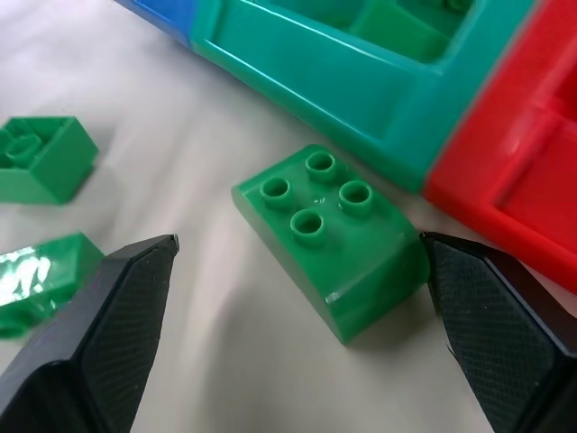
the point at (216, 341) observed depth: 0.102 meters
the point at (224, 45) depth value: 0.117 meters
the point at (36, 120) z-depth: 0.138 meters
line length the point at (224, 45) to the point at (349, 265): 0.083 meters
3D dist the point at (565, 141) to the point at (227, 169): 0.103 meters
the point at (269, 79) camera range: 0.108 meters
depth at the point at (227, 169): 0.137 meters
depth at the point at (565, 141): 0.071 meters
